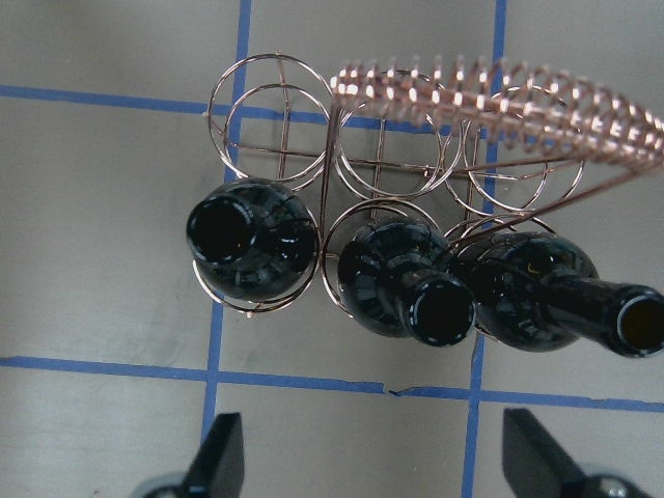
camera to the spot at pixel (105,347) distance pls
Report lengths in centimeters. The depth is 42 centimeters.
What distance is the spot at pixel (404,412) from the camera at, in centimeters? It's roughly 43 centimeters from the lens.
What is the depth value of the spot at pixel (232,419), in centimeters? Roughly 14 centimeters.
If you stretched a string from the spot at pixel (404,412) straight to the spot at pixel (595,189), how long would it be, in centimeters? ~27 centimeters
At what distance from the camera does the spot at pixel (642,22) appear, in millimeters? 449 millimeters.
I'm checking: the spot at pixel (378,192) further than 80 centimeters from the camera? no
